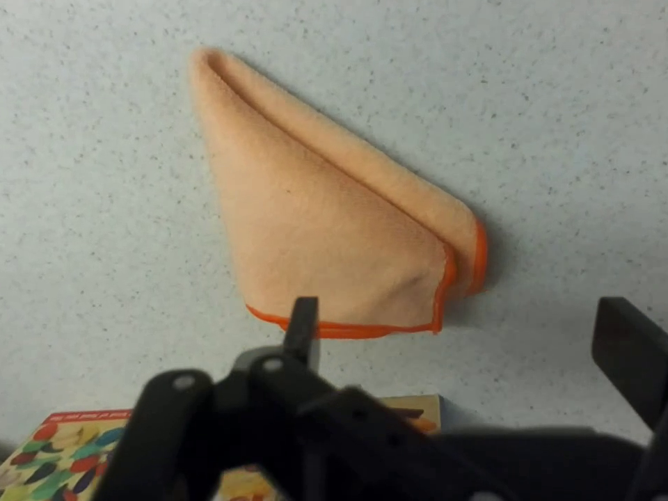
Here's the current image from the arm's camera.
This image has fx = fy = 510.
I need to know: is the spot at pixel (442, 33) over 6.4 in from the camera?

yep

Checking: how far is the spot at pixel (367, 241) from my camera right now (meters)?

0.247 m

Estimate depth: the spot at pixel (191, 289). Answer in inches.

12.6 in

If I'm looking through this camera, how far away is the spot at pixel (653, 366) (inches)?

4.9 in

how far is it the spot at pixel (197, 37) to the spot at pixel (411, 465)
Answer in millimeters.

248 mm

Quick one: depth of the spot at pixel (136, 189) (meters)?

0.301 m

